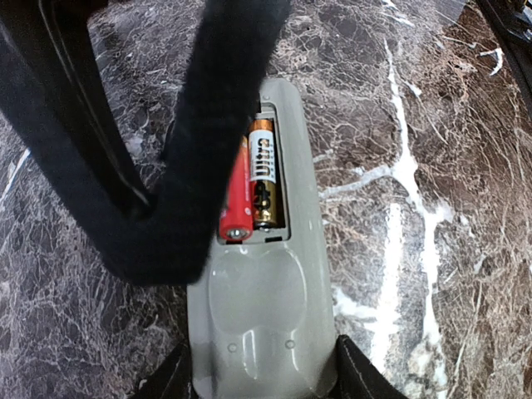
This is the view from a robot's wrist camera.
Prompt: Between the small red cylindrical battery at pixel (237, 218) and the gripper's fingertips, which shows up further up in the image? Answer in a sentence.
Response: In the image, the small red cylindrical battery at pixel (237, 218) appears further up.

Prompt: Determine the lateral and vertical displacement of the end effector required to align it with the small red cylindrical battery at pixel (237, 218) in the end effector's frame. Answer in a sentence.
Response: In the tool frame, pointing the fingers straight at the small red cylindrical battery at pixel (237, 218) calls for a shift of 1.0 centimeters left and 4.5 centimeters up.

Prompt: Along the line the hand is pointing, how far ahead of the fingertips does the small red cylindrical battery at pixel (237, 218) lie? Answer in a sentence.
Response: The forward offset of the small red cylindrical battery at pixel (237, 218) from the gripper's fingertips along the gripper's axis is 1.8 centimeters.

